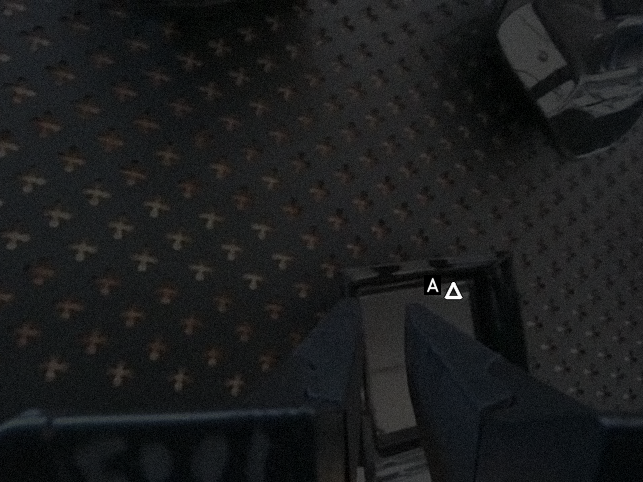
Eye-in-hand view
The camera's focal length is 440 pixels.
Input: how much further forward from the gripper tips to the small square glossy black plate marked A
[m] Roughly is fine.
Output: 0.05 m
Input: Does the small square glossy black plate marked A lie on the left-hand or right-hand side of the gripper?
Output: Right
